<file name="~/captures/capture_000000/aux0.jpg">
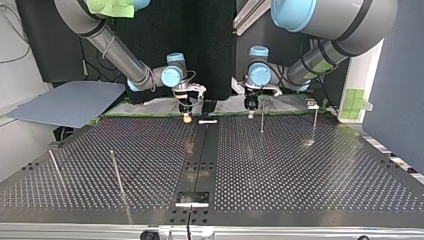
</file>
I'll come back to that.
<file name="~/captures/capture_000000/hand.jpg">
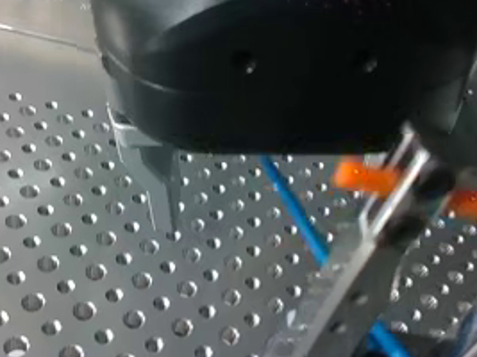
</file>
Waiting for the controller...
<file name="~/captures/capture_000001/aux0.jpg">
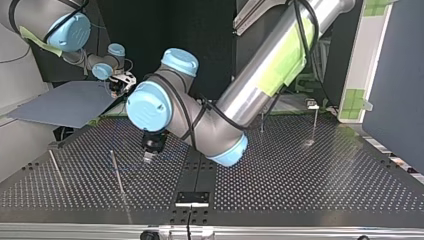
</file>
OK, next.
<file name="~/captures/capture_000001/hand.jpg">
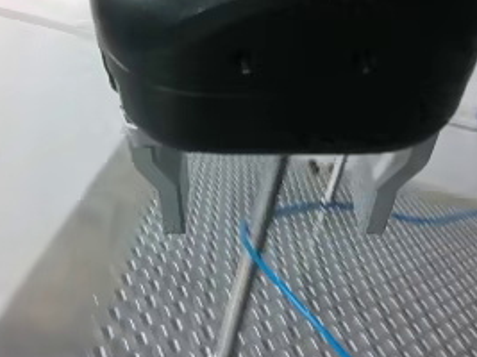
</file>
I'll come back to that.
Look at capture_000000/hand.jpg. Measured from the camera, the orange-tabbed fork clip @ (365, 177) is 6.0 centimeters away.
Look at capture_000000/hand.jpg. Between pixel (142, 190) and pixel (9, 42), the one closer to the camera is pixel (142, 190).
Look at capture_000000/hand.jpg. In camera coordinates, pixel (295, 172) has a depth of 32.0 centimeters.
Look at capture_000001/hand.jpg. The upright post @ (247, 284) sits 30.0 centimeters from the camera.
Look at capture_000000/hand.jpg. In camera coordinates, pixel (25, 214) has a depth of 24.7 centimeters.
